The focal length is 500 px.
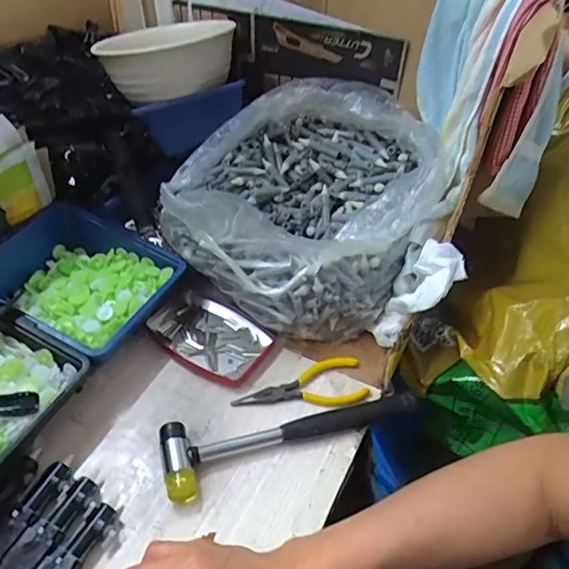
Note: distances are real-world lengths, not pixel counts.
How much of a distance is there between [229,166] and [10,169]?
23.4 centimetres

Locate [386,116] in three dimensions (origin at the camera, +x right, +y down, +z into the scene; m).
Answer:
(0.116, -0.191, 0.570)

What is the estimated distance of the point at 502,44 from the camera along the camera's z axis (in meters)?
0.444

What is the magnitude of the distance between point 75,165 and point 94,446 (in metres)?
0.289

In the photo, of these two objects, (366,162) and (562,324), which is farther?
(366,162)

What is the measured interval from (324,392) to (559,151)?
1.271ft

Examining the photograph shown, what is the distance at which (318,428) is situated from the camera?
17.83 inches

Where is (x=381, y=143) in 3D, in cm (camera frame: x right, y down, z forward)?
(11.3, -16.5, 58.8)

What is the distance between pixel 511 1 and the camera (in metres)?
0.390

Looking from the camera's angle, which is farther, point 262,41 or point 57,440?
point 262,41

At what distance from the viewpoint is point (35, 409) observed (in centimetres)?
40.7

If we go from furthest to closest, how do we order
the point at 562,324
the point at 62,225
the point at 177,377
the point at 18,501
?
the point at 62,225 → the point at 177,377 → the point at 562,324 → the point at 18,501

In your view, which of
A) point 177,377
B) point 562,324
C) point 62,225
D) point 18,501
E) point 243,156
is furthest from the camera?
point 243,156

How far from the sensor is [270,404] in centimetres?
47.1

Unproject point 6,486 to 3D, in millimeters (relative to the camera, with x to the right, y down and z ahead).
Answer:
(-216, 157, 391)

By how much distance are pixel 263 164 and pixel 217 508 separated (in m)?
0.380

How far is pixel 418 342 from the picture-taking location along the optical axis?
21.99 inches

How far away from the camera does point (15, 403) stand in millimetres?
404

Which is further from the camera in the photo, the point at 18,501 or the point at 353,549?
the point at 18,501

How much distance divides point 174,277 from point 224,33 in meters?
0.290

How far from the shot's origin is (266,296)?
482mm

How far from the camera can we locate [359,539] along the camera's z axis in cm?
34.2

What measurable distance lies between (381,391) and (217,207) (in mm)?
243
